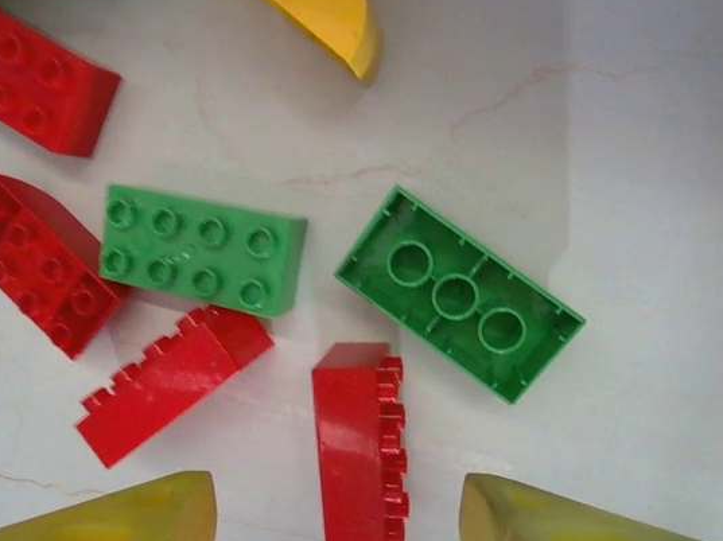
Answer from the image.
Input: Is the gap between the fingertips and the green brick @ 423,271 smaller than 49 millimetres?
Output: no
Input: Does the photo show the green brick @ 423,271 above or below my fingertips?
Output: above
